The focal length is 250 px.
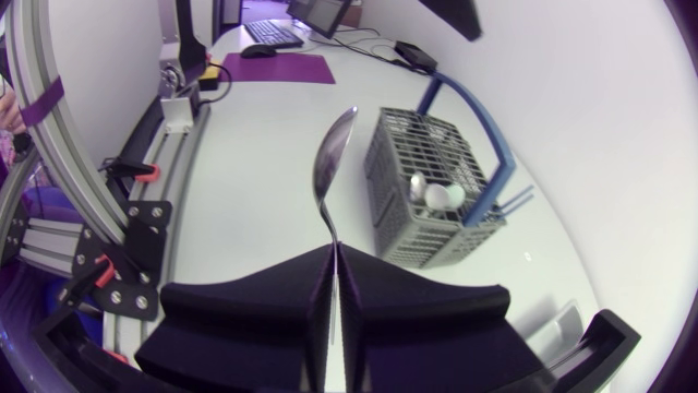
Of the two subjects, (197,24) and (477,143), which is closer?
(477,143)

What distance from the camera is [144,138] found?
1.41 m

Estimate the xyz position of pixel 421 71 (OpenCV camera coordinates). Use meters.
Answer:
(0.353, -0.482, 0.945)

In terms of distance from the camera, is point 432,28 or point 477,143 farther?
point 432,28

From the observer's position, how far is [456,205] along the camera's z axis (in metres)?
0.25

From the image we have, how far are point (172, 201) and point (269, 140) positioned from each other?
0.23 meters

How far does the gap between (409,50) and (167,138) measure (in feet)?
3.43

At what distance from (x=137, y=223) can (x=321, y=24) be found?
95.4 centimetres

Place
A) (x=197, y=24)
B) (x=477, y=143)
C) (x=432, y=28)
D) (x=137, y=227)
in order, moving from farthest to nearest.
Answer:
1. (x=197, y=24)
2. (x=432, y=28)
3. (x=477, y=143)
4. (x=137, y=227)

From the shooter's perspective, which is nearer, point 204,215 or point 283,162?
point 204,215

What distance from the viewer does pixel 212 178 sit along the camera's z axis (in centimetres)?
36.9

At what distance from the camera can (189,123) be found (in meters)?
0.38

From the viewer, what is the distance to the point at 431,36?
1041 mm

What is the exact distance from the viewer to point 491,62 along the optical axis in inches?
28.47

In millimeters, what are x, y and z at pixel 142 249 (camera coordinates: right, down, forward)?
(-211, 70, 198)

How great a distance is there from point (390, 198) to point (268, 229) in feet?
0.56

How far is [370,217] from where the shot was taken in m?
0.38

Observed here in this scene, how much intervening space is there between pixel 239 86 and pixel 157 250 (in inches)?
19.31

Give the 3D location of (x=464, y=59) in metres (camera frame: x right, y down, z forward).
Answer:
(0.530, -0.528, 0.861)

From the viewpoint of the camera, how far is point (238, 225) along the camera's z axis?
32.6 cm

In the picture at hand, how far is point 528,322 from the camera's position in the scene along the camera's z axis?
0.935 ft

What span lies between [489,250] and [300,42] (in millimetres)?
920

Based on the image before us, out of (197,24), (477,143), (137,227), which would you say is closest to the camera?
(137,227)
